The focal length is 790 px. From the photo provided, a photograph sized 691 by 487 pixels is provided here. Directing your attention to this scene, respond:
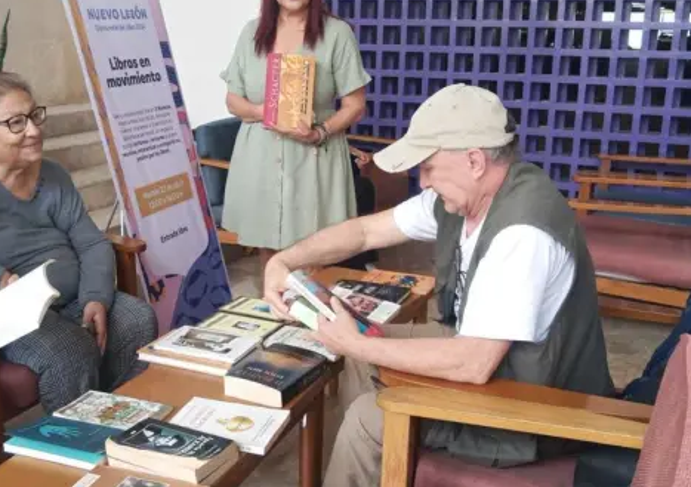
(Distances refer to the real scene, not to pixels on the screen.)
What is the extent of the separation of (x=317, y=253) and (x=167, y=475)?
0.93m

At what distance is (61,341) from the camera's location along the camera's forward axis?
7.11ft

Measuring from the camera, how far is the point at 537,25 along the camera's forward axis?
443 cm

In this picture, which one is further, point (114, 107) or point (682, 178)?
point (682, 178)

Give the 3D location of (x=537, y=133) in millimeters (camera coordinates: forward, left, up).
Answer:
(4554, -1091, 623)

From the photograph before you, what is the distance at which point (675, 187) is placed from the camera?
3786 millimetres

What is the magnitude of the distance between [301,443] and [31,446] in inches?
30.3

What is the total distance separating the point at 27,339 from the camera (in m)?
2.14

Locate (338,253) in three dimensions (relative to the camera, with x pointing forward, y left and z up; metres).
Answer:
(2.26, 0.02, -0.03)

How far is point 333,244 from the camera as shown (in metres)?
2.25

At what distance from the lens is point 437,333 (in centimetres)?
211

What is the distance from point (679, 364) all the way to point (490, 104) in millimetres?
661

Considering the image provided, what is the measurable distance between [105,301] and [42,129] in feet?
1.82

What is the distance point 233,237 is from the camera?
3.82 m

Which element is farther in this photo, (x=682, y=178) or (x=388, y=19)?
(x=388, y=19)

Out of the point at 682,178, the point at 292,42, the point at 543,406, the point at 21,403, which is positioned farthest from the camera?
the point at 682,178

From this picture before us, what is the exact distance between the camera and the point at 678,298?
3.37m

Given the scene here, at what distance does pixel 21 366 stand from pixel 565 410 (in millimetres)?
1416

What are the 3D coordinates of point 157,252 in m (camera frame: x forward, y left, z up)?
(3.09, 0.74, -0.03)

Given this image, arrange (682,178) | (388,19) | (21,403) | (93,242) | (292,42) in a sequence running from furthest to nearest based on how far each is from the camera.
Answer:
(388,19) > (682,178) > (292,42) > (93,242) > (21,403)

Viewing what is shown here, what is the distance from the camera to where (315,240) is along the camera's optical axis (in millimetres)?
2248

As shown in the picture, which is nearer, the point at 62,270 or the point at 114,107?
the point at 62,270

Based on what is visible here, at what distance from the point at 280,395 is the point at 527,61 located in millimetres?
3319
